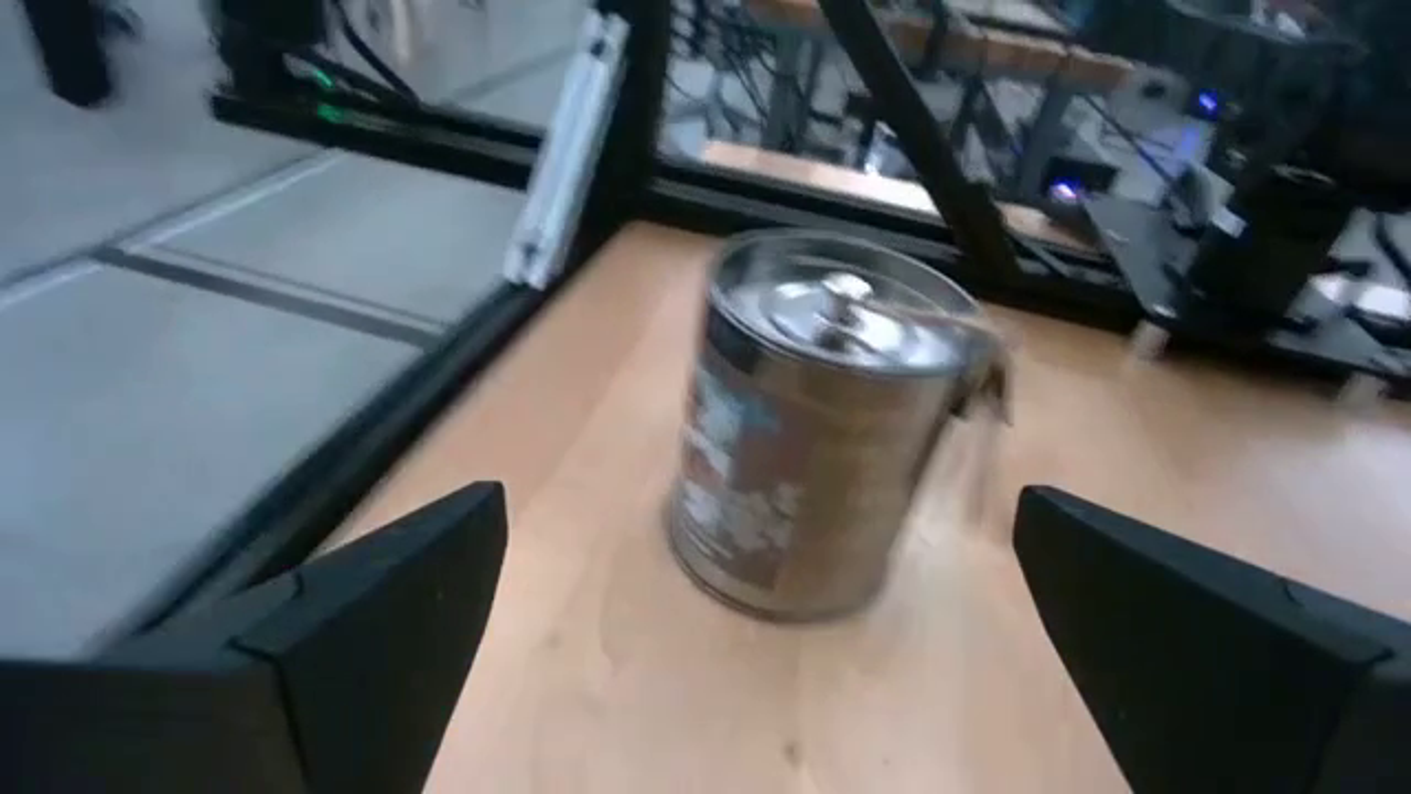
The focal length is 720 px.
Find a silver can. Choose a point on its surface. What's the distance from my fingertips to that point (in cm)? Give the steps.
Where the fingertips would meet: pixel (771, 514), depth ≈ 10.9 cm
Silver can: pixel (816, 420), depth ≈ 17.1 cm
Forward = object depth - fingertip depth = 17.1 - 10.9 = 6.2 cm
Right of the fingertips ≈ 1.7 cm
Down from the fingertips ≈ -1.2 cm
Straight-line distance = √(forward² + right² + down²) = √(6.2² + 1.7² + (-1.2)²) = 6.5 cm
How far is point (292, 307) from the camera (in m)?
1.740
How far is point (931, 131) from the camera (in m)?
0.368
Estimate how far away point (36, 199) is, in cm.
199.1
